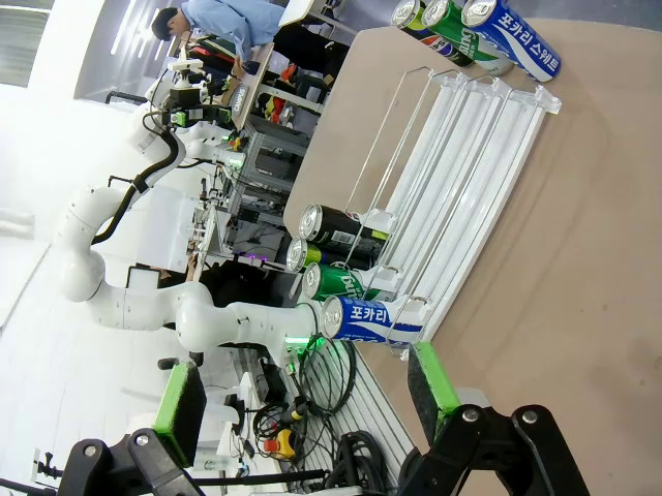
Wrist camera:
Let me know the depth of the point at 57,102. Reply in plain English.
It's roughly 10 ft from the lens.
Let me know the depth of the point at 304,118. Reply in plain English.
It's roughly 12 ft from the lens.
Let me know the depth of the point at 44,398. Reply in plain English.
It's roughly 7 ft from the lens.
